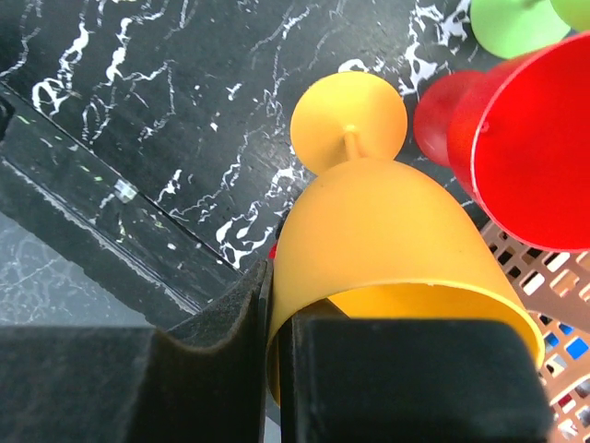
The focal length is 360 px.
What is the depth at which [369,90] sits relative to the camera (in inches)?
8.08

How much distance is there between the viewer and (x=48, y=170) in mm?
348

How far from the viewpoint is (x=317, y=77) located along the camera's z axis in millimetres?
288

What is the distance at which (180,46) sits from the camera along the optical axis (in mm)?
292

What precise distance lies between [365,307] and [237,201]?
20.3 centimetres

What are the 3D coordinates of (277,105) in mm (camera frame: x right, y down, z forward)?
(-15, -98, 299)

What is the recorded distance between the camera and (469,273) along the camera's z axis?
82mm

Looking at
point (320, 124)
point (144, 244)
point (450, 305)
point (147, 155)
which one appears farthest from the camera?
point (144, 244)

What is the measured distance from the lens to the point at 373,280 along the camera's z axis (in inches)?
3.18

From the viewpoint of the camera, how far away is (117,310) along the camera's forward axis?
39.6 cm

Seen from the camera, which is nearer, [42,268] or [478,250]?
[478,250]

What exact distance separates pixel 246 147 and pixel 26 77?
0.673ft

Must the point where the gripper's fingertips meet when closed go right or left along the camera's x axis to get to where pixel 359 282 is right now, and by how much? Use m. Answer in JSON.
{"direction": "right", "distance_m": 0.023}

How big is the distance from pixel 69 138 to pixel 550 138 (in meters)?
0.380

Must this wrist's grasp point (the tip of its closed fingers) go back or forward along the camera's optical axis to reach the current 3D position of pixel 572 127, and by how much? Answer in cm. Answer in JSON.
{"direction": "forward", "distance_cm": 3.9}

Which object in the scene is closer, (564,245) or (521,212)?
(564,245)

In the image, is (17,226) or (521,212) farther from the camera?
(17,226)

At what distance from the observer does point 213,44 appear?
0.288 meters

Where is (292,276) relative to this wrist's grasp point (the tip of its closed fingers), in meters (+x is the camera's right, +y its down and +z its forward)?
(0.007, -0.003, -0.052)

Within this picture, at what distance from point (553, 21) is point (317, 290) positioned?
0.287 m

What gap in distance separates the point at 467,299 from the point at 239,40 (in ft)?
0.839

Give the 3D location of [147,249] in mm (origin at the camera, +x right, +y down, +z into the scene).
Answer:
(-150, 25, 367)

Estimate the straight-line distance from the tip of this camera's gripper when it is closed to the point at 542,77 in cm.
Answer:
16.0

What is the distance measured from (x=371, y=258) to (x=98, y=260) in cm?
36.8

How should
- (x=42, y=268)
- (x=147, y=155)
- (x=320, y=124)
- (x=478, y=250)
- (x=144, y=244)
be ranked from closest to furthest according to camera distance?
(x=478, y=250) → (x=320, y=124) → (x=147, y=155) → (x=144, y=244) → (x=42, y=268)

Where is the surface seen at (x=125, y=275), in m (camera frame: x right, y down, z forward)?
(-0.178, 0.053, 0.377)

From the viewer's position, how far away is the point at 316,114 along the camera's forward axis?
215 mm
